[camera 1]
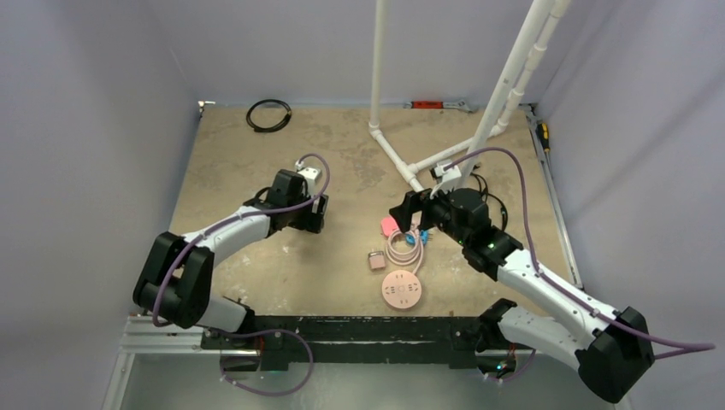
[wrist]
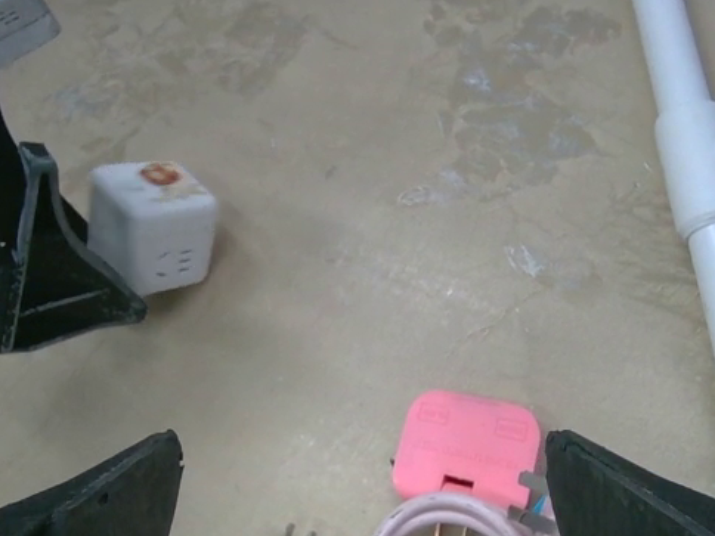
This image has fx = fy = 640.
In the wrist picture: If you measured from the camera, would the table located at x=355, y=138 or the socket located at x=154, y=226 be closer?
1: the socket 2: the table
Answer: 1
